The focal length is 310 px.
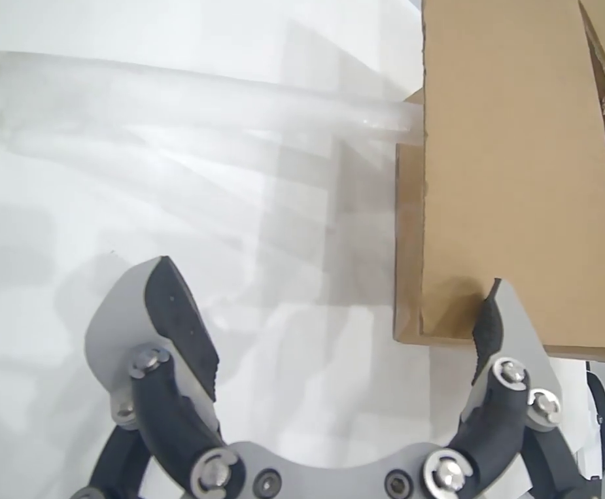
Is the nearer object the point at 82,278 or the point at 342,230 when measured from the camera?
the point at 82,278

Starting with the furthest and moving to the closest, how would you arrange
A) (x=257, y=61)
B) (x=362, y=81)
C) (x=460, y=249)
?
(x=362, y=81)
(x=257, y=61)
(x=460, y=249)

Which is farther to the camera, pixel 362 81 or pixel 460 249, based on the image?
pixel 362 81

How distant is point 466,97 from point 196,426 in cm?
17.6

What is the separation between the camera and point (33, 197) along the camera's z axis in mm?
157

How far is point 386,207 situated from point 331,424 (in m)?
0.187

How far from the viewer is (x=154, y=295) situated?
9.6 centimetres

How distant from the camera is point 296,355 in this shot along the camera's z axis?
0.217m

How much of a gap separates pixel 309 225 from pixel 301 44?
151mm

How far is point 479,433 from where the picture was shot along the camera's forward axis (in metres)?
0.063

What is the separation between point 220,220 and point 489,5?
20.3 cm

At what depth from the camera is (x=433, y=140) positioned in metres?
0.139

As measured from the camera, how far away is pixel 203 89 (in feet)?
0.690

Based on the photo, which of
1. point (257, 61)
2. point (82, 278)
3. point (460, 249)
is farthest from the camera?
point (257, 61)

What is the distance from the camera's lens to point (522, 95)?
157mm

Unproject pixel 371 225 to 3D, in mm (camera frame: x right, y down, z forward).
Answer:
(61, -21, 272)

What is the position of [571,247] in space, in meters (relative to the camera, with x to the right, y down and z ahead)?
(0.129, -0.001, 0.136)

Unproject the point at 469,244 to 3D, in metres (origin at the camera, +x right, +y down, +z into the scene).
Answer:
(0.072, -0.002, 0.129)

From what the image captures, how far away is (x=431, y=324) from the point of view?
0.399 feet

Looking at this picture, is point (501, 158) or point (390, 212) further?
point (390, 212)

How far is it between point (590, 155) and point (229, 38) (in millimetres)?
241

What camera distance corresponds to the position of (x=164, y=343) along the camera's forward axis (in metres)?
0.087

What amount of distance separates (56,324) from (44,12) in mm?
162
